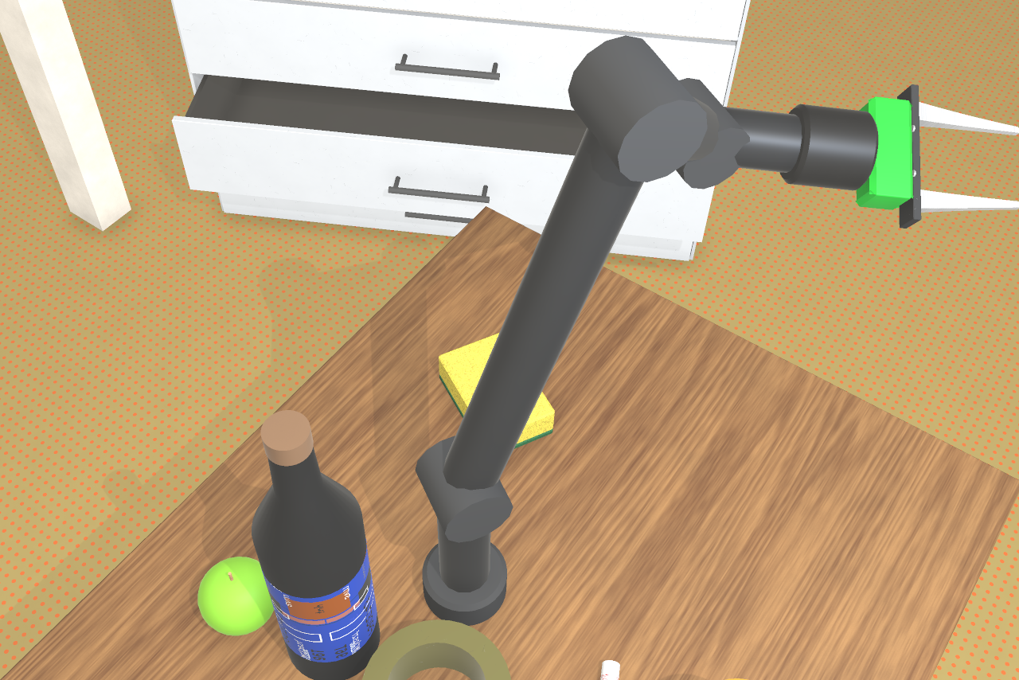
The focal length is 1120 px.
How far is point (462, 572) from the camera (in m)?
0.88
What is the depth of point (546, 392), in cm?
108.0
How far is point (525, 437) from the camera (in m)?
1.03
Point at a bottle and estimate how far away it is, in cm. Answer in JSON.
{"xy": [314, 557], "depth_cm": 74.6}
